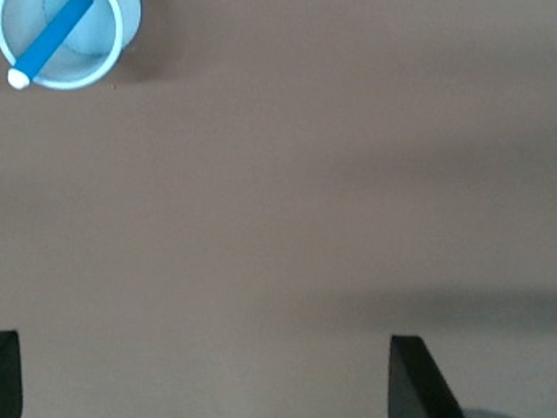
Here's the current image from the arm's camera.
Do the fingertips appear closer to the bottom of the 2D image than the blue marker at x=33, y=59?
yes
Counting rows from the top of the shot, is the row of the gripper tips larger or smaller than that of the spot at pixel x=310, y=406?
smaller
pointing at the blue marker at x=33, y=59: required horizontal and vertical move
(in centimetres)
left: 13.8 centimeters, up: 6.9 centimeters
